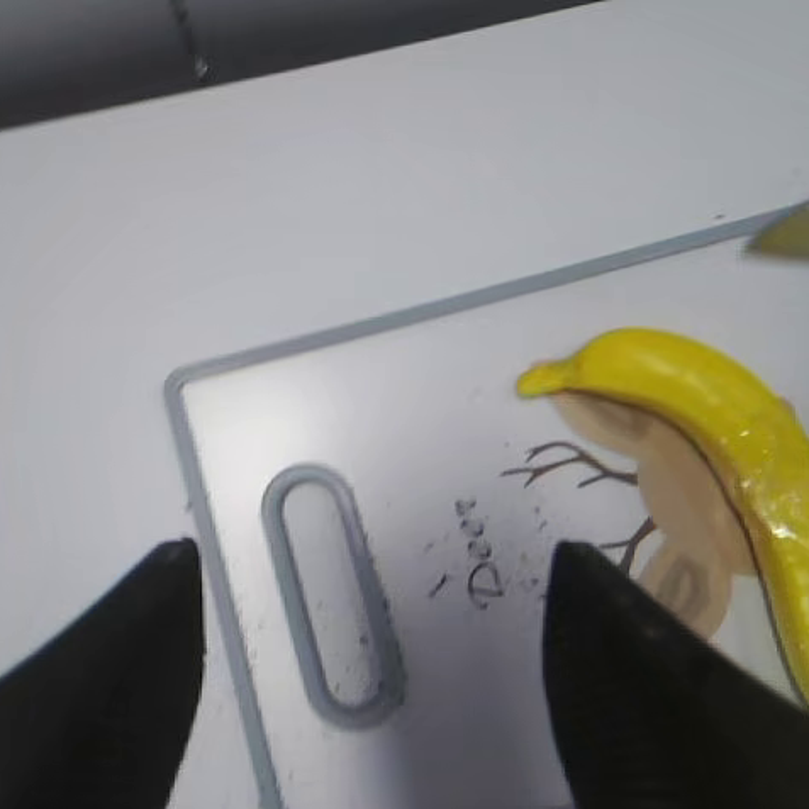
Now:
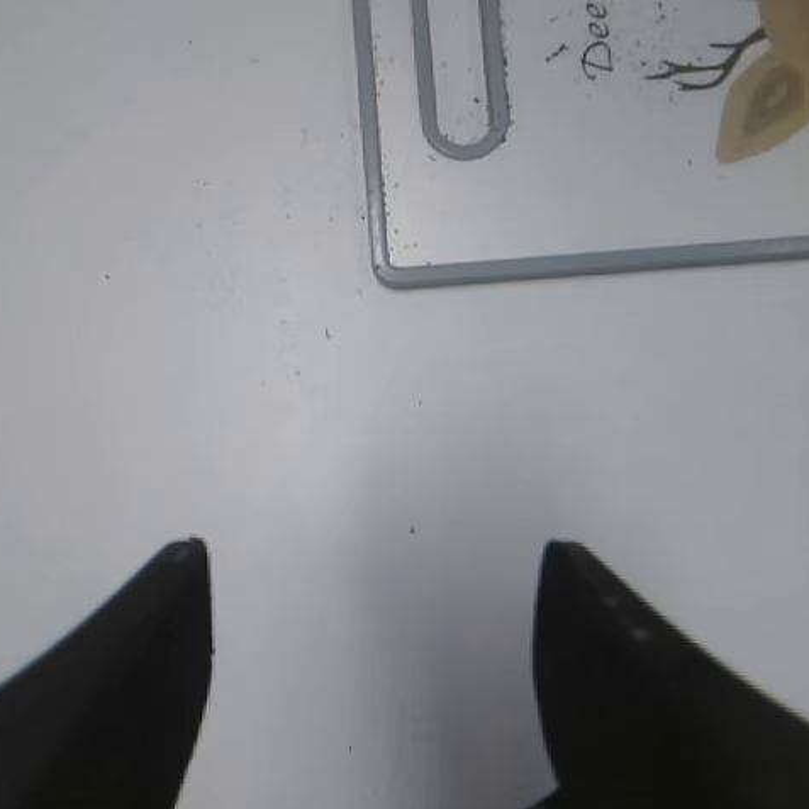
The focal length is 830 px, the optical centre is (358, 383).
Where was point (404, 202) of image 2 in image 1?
[309, 796]
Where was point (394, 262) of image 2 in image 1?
out of view
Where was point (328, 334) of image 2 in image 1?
out of view
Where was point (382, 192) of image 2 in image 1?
[276, 788]
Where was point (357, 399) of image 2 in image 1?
out of view
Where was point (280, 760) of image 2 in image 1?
out of view
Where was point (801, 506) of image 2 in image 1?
out of view
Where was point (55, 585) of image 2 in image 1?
out of view
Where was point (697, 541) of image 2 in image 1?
out of view
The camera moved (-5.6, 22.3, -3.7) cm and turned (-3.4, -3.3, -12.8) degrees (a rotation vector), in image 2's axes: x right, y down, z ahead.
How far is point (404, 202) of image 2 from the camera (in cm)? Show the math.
Same point in image 1: (309, 796)
Lens distortion: small
Without the rotation = (309, 796) rotated by (3.4, 3.3, 12.8) degrees = (275, 720)
Disparity in y = 720 - 202 = 518 px
Pixels from centre = 720 - 383 = 337 px
Depth = (focal length * move down - pixels from centre * move ahead) / disparity = (830 * 22.3 - 337 * (-3.7)) / 518 = (18509 - (-1246.9)) / 518 = 19755.9 / 518 = 38.1 cm
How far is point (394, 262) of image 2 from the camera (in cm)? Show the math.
Same point in image 1: out of view, so can't triangulate
Estimated depth ~ 38.1 cm
